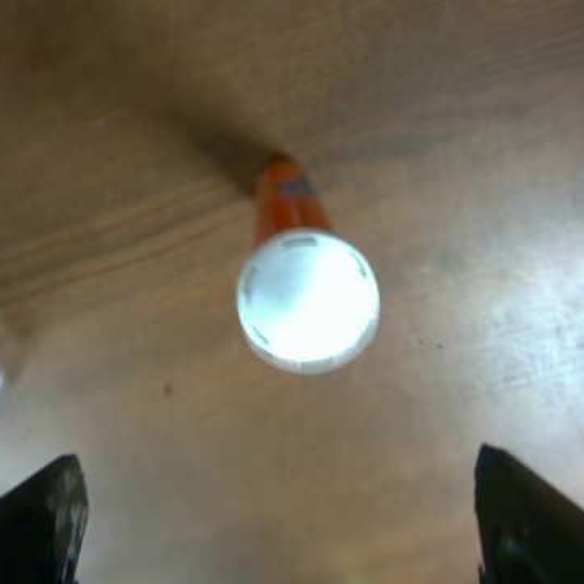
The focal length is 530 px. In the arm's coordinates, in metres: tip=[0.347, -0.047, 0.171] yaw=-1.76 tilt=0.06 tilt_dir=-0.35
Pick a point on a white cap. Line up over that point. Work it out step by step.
White cap: pixel (309, 292)
Going straight down, the gripper lands at: (258, 363)
Gap right in the picture ≈ 0.011 m
Gap up in the picture ≈ 0.020 m
Picture right, in the arm's axes = (cos(yaw), sin(yaw)) = (cos(-1.76), sin(-1.76)) = (-0.188, -0.982)
Picture up, in the arm's axes = (-sin(yaw), cos(yaw)) = (0.982, -0.188)
Move = gap right × picture right + gap up × picture up = 0.011 × (-0.188, -0.982) + 0.020 × (0.982, -0.188) = (0.018, -0.015) m
Target = tip + move = (0.347, -0.047) + (0.018, -0.015) = (0.365, -0.062) m
Distance to move = √(0.018² + (-0.015)²) = 0.023 m
Lined up before moving (within 0.02 m)? 0.023 ≥ 0.02, so no
